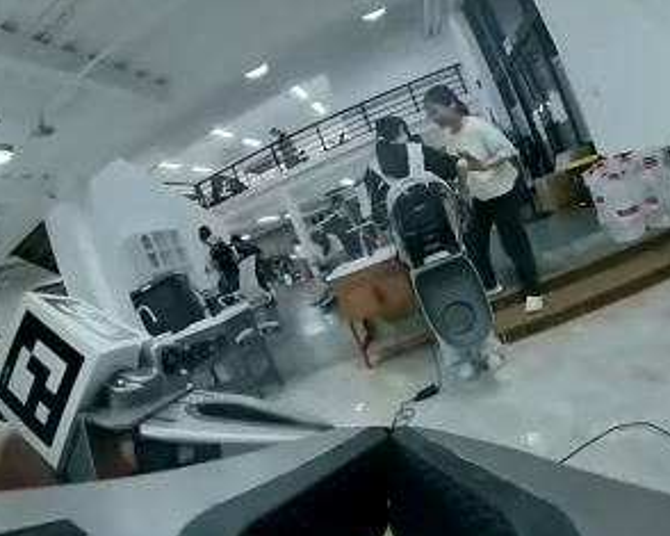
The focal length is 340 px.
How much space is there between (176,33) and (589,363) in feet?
11.68

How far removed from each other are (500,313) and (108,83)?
3409 millimetres

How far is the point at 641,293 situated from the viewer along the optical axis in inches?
66.07

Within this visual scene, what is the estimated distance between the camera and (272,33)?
8.523 feet

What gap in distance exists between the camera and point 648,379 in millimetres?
1064

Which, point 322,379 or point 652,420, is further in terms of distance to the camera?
point 322,379

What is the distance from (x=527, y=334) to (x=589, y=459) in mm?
1136

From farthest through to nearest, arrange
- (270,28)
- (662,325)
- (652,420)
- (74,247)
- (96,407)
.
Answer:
(74,247)
(270,28)
(662,325)
(652,420)
(96,407)

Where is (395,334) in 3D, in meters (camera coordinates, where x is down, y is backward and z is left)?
(0.546, -2.745, -0.488)

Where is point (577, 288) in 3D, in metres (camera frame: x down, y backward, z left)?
(0.153, -2.015, -1.675)

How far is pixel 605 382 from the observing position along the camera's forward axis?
3.989ft

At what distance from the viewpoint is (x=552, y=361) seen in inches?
62.33

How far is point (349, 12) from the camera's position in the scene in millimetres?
2452

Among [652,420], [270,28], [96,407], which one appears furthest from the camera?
[270,28]

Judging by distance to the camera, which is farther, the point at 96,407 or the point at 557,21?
the point at 557,21

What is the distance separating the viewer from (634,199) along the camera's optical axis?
78.12 inches

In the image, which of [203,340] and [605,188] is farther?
[203,340]

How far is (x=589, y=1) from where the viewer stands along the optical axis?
2130 mm

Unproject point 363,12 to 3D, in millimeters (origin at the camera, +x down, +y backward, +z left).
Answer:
(-2147, -2467, -184)

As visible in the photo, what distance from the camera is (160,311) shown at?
3.62 metres

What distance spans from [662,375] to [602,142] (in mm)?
3175

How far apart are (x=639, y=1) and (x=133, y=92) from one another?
4.12 metres

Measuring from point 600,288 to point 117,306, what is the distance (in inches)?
175.85
